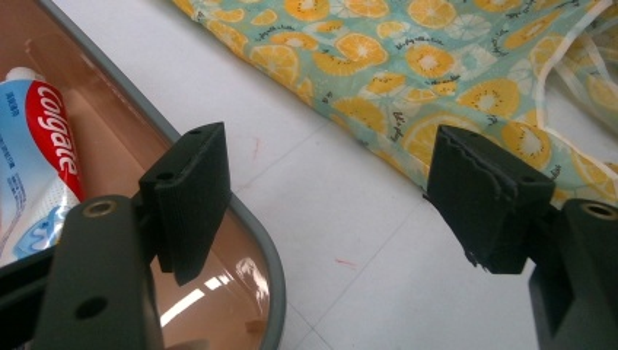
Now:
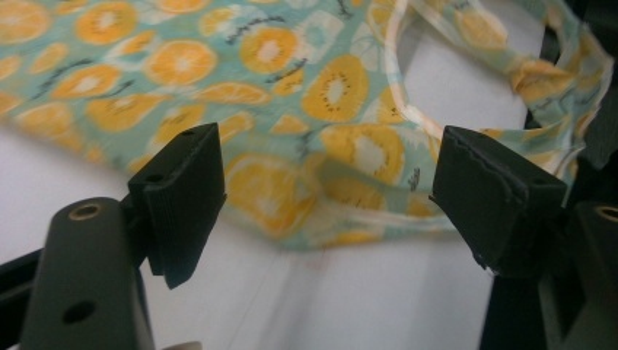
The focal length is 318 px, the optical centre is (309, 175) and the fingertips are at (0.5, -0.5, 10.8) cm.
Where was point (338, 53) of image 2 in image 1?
[494, 76]
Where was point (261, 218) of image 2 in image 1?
[427, 166]
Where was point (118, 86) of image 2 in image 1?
[321, 50]
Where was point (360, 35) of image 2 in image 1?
[519, 67]
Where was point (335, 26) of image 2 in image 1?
[489, 59]
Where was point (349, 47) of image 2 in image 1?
[506, 74]
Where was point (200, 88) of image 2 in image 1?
[384, 69]
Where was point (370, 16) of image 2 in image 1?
[532, 56]
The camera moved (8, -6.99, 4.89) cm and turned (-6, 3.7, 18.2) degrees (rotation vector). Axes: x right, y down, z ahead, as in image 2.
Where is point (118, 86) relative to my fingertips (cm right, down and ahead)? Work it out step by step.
Match in image 1: (321, 50)
Lens distortion: small
With the camera's turn undone = (321, 50) rotated by (6, -3.7, -18.2) degrees = (254, 16)
Shift in x = 254 − 118 = 136 px
Pixels from centre = 254 − 309 = -55 px
Depth = (focal length × move right − pixels from centre × move ahead) / shift = (318 × 8 − (-55) × 4.89) / 136 = (2544 − (-268.95)) / 136 = 2812.95 / 136 = 20.7 cm
Right of the camera = (x − centre x) × depth / focal length = (118 − 309) × 20.7 / 318 = -12.4 cm
Down from the camera = (y − centre y) × depth / focal length = (86 − 175) × 20.7 / 318 = -5.8 cm
Offset = (right, down, depth) − fingertips = (-12.4, -5.8, 20.7) − (0.5, -0.5, 10.8) = (-12.9, -5.3, 9.9) cm
Between the fingers? no
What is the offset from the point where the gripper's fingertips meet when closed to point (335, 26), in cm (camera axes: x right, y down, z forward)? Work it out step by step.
Match in image 1: (489, 59)
Lens distortion: small
With the camera's turn undone = (489, 59) rotated by (6, -3.7, -18.2) degrees = (421, -25)
Shift in x = 421 − 335 = 86 px
Pixels from centre = 421 − 309 = 112 px
Depth = (focal length × move right − pixels from centre × move ahead) / shift = (318 × 8 − 112 × 4.89) / 86 = (2544 − 547.68) / 86 = 1996.32 / 86 = 23.2 cm
Right of the camera = (x − centre x) × depth / focal length = (335 − 309) × 23.2 / 318 = 1.9 cm
Down from the camera = (y − centre y) × depth / focal length = (26 − 175) × 23.2 / 318 = -10.9 cm
Offset = (right, down, depth) − fingertips = (1.9, -10.9, 23.2) − (0.5, -0.5, 10.8) = (1.4, -10.4, 12.4) cm
Between the fingers? no
